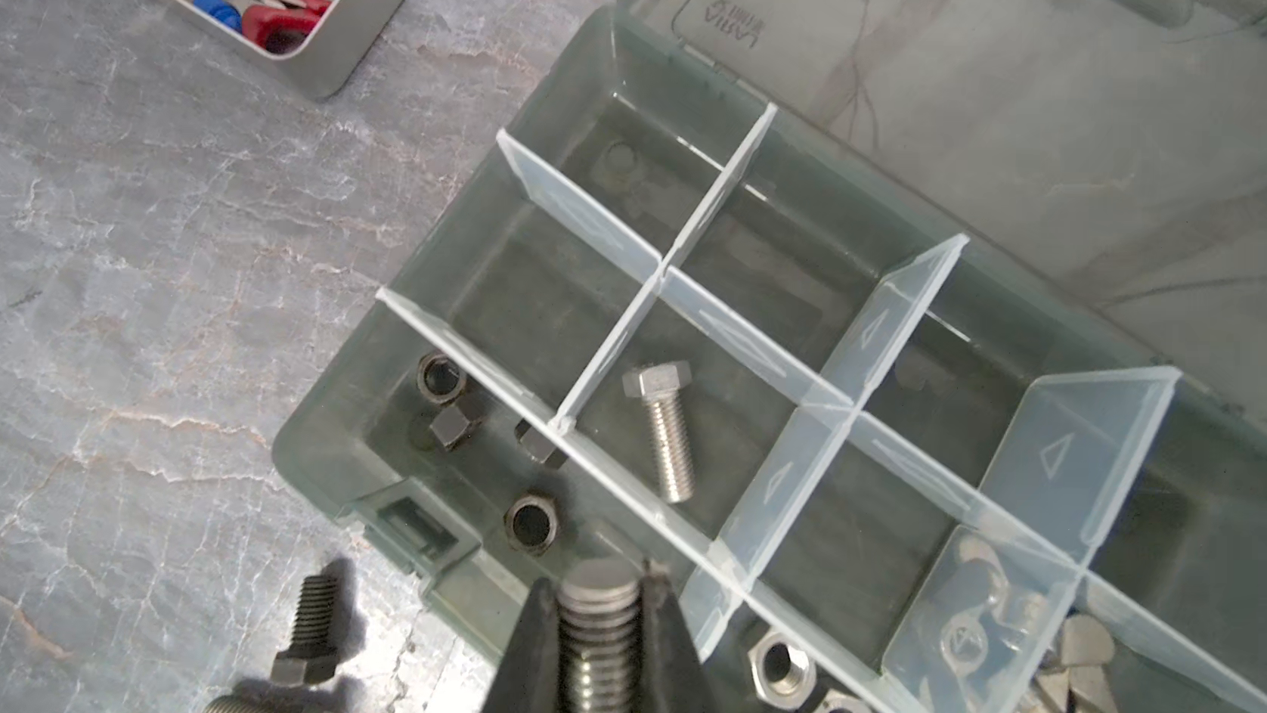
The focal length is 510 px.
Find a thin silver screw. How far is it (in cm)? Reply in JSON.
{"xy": [662, 433], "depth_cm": 19.5}
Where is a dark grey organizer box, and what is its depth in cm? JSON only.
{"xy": [327, 464], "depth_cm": 18.9}
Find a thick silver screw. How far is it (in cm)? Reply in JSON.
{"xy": [599, 651], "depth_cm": 8.2}
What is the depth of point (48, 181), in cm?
24.8
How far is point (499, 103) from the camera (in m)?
0.242
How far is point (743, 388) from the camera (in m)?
0.210
